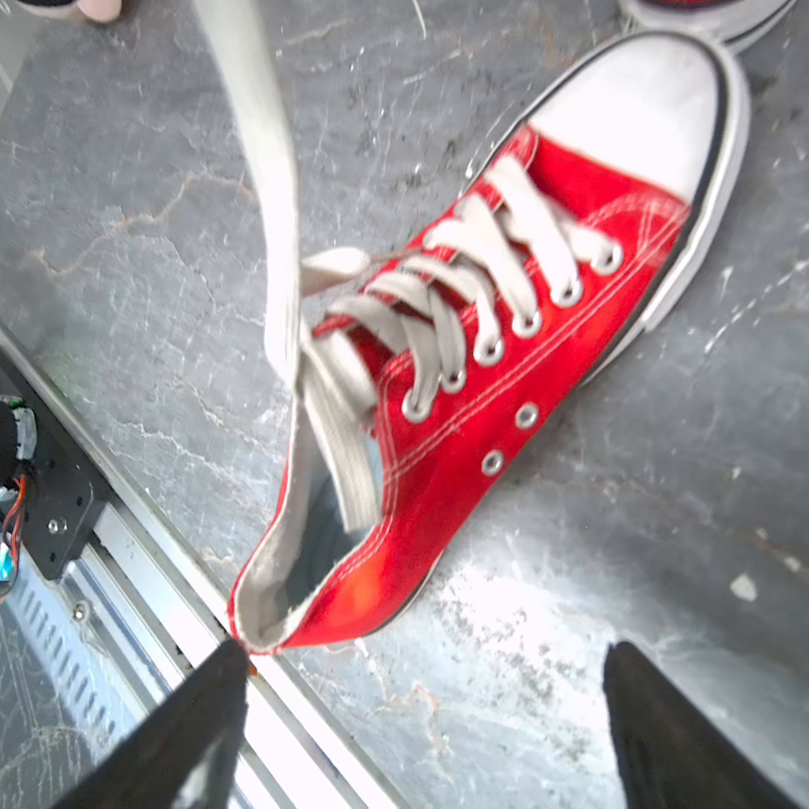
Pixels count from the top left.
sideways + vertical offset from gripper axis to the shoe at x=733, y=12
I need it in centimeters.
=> 10.5 cm right, then 12.9 cm up.
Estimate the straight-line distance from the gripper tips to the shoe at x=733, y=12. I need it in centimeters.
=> 21.8 cm.
